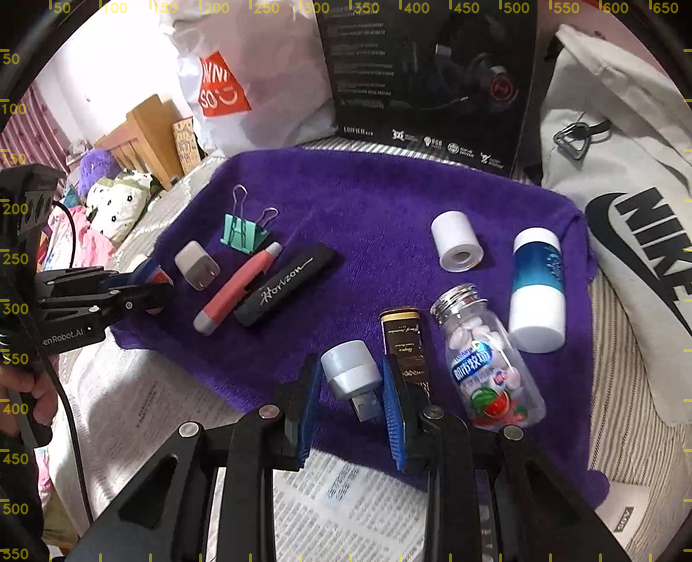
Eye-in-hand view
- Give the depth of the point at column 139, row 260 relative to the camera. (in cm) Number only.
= 23.5
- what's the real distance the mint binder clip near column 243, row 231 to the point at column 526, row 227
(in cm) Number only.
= 22.4
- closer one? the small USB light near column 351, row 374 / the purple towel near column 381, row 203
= small USB light
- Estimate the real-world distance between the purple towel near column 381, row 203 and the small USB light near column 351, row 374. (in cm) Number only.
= 15.3
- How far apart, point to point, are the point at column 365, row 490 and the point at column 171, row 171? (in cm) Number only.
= 89.8
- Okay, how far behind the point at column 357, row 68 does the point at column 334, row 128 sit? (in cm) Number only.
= 9.0
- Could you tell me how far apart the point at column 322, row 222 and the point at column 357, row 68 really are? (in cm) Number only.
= 17.5
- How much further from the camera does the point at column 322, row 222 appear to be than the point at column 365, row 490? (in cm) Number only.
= 9.5
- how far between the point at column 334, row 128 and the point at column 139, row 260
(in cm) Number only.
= 28.5
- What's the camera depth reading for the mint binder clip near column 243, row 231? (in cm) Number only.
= 19.8
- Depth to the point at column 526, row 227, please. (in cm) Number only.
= 17.0
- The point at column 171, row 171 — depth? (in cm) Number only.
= 61.8
